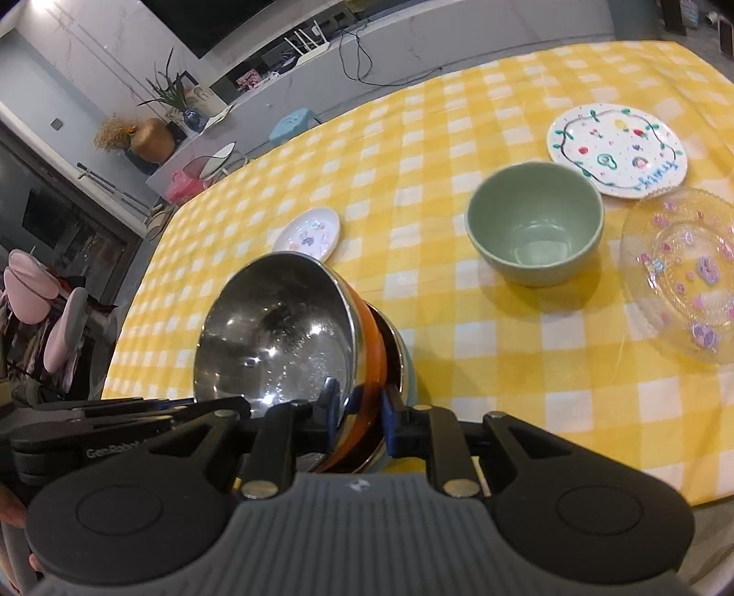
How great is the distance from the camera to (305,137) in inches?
21.93

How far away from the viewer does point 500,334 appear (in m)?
0.227

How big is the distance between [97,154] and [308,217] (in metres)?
2.590

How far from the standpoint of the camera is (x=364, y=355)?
132mm

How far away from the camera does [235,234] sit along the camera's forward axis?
50.3cm

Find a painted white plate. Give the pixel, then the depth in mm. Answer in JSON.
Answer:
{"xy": [617, 151], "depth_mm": 228}

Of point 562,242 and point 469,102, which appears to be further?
point 469,102

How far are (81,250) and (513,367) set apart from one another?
3.824m

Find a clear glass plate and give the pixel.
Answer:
(684, 271)

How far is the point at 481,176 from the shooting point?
304 mm

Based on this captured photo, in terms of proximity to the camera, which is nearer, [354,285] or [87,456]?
[87,456]

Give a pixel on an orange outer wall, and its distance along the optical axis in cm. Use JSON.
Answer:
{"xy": [369, 367], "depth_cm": 13.5}

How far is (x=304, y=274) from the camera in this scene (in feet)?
0.561

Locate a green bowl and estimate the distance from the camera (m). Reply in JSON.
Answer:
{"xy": [535, 225], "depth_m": 0.237}

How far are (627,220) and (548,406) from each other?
155 mm

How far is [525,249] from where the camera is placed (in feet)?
0.787

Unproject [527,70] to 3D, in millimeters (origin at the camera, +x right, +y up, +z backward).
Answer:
(230, 332, -352)

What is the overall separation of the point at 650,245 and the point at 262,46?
80.93 inches

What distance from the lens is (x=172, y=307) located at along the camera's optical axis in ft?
1.683

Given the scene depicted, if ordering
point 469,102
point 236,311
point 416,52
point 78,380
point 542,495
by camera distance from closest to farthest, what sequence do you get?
1. point 542,495
2. point 236,311
3. point 469,102
4. point 416,52
5. point 78,380

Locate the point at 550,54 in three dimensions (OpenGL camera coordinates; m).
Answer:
(0.280, 0.378, -0.348)
